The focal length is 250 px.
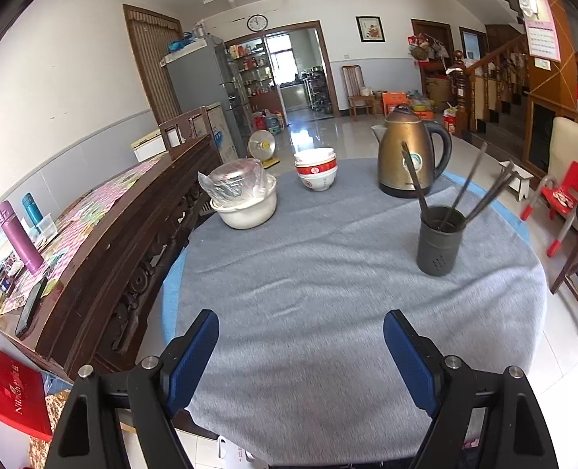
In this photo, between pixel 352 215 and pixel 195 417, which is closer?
pixel 195 417

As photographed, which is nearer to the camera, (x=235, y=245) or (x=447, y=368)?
(x=447, y=368)

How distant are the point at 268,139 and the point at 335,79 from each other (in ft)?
8.079

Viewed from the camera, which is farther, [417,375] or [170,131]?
[170,131]

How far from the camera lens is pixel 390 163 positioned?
0.553 meters

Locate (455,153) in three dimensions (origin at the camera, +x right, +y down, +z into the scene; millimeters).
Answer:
(1809, -928, 2123)

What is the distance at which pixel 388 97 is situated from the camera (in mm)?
3496

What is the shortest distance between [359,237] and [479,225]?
0.290 meters

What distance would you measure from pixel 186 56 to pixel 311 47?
2.712 metres

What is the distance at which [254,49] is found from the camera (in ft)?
11.664

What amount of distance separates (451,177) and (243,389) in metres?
0.752

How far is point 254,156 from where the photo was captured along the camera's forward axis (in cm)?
261.6

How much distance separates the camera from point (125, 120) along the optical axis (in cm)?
160.1

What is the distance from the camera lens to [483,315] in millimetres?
277

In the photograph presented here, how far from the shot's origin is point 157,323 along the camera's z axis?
47.4cm

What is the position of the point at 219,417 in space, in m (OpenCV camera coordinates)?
(-0.098, 0.247, 0.254)

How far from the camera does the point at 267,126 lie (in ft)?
12.985
